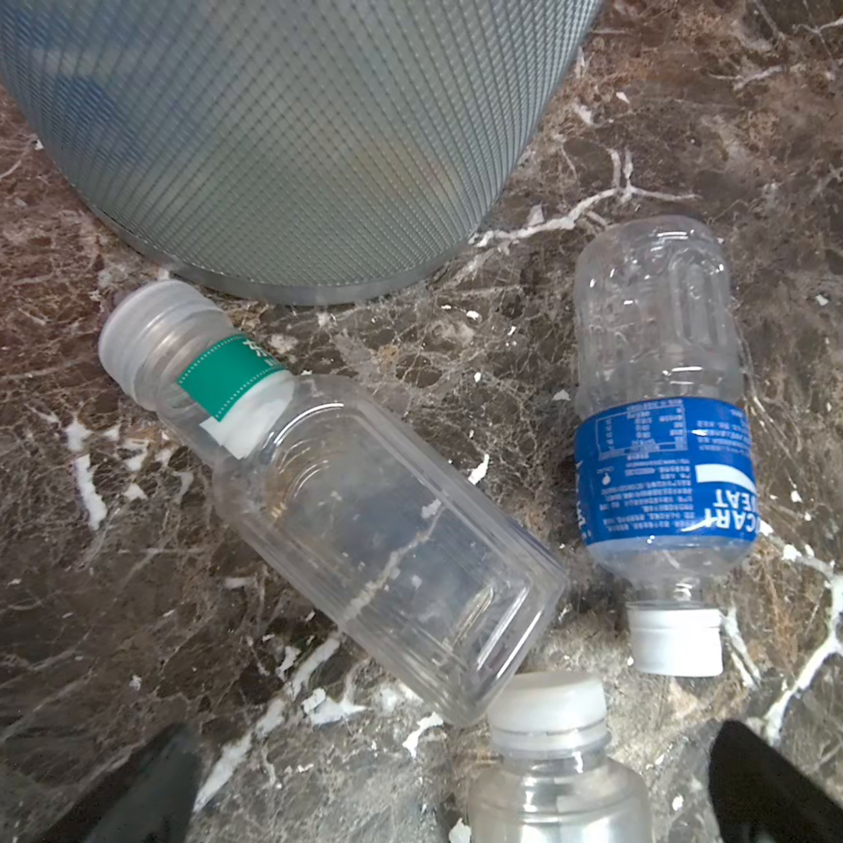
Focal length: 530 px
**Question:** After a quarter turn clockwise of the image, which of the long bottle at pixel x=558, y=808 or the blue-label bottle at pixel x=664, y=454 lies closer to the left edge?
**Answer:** the long bottle

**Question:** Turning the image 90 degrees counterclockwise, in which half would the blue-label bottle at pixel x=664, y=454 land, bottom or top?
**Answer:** top

